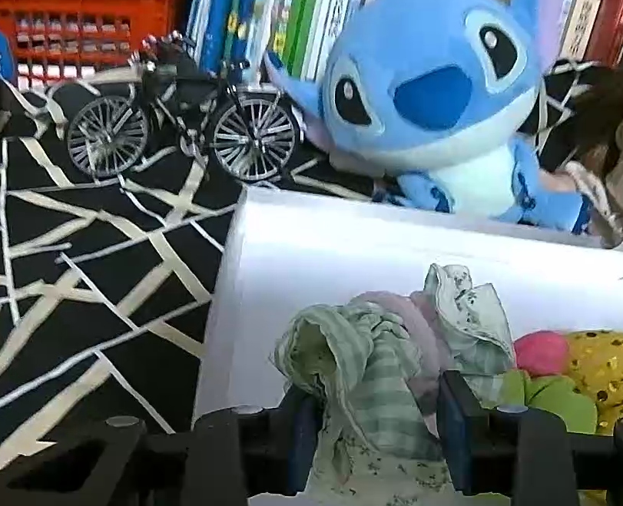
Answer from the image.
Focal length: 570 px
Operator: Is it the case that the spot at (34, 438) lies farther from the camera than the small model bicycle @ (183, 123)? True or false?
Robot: False
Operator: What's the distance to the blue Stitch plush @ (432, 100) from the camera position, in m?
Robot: 0.32
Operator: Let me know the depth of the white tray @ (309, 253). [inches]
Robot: 14
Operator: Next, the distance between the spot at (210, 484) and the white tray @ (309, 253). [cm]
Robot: 28
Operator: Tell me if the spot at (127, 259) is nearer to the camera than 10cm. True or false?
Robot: False
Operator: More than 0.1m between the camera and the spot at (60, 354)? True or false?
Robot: True
